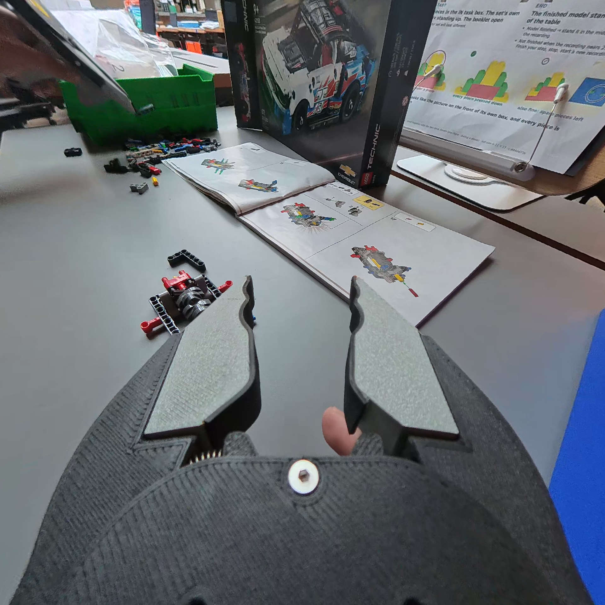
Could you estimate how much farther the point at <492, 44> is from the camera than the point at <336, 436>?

The point at <492, 44> is farther from the camera than the point at <336, 436> by 6.5 in.

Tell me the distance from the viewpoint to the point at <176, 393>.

Seen from the camera, the point at <176, 393> lies at a depth of 2.8 in.

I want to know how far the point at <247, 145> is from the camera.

The point at <247, 145> is at a depth of 21.7 in.

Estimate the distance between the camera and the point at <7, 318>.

The point at <7, 318> sits 8.9 in from the camera.

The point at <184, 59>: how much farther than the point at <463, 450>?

Relative to the point at <463, 450>, the point at <184, 59> is further back by 37.3 in.

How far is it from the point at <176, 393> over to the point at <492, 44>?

Measured in 3D, the distance from the point at <176, 393> to the point at <492, 44> is 20.6 in.

